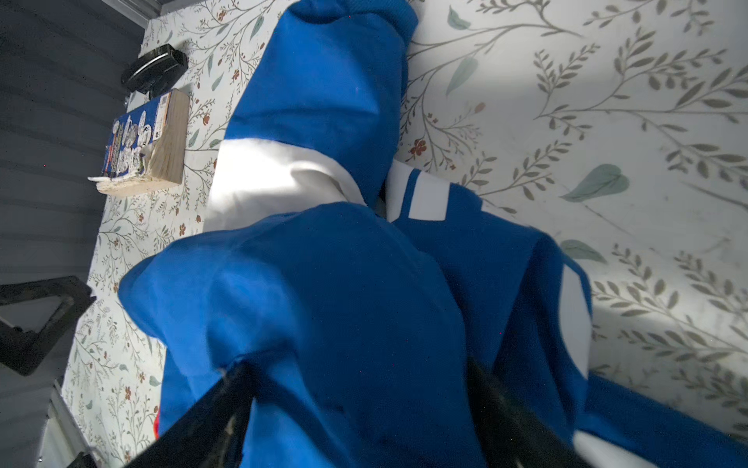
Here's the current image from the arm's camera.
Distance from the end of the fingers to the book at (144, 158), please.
About 44.7 cm
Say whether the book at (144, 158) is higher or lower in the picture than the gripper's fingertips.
Higher
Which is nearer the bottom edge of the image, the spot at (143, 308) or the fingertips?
The fingertips
